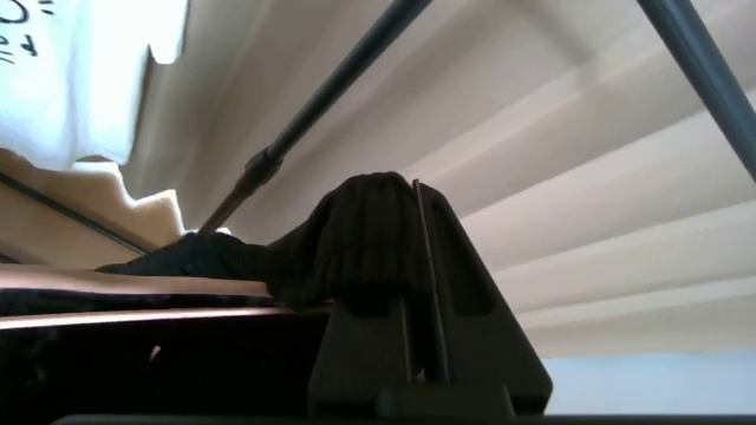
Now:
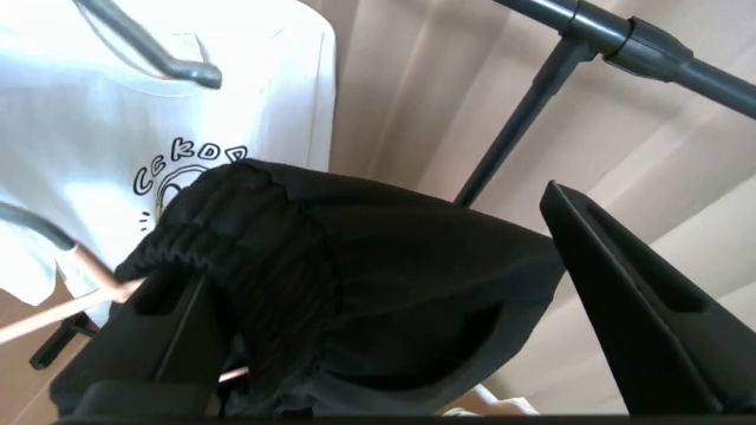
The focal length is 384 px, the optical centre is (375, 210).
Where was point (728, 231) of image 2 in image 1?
[584, 196]
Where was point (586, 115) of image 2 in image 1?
[505, 33]
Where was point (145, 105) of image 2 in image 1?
out of view
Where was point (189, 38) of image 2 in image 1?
out of view
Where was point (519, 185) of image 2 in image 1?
[413, 99]
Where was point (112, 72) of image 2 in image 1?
out of view
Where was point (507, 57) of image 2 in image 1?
out of view
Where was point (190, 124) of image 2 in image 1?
out of view
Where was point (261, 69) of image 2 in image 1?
out of view
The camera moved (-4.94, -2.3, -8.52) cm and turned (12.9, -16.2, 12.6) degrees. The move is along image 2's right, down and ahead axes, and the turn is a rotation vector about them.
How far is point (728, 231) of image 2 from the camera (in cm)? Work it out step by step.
Same point in image 1: (584, 196)
Lens distortion: too large to triangulate
Estimated depth ≈ 57.6 cm
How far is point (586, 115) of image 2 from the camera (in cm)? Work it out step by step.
Same point in image 1: (505, 33)
Lens distortion: small
Corrected for the turn = (505, 33) rotated by (-12.9, 16.2, -12.6) degrees = (587, 77)
Disparity in y = 77 - 115 = -38 px
Pixels from centre = 77 - 210 = -133 px
Depth = (focal length × move down - pixels from centre × move ahead) / disparity = (384 × (-2.3) - (-133) × (-8.52)) / (-38) = (-883.2 - 1133.16) / (-38) = -2016.36 / (-38) = 53.1 cm
